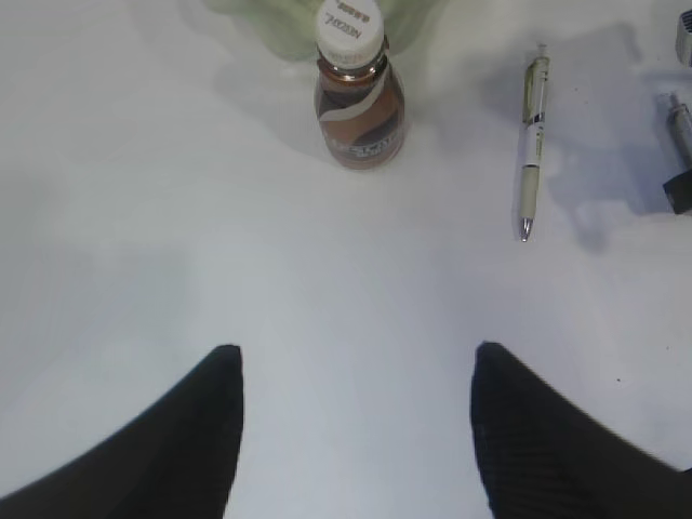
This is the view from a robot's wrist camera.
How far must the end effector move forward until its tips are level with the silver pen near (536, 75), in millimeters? 314
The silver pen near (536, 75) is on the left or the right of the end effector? right
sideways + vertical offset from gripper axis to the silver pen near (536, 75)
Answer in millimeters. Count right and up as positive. (136, 46)
